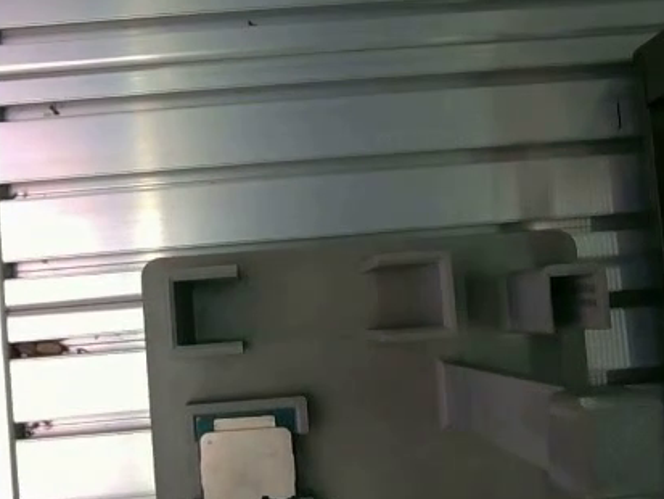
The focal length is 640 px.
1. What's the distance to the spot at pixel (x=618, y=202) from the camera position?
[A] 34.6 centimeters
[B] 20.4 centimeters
A
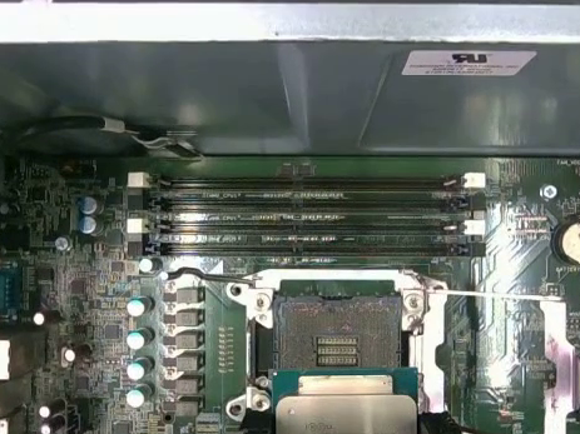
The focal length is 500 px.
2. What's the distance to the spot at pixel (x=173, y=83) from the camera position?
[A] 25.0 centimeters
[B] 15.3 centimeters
B
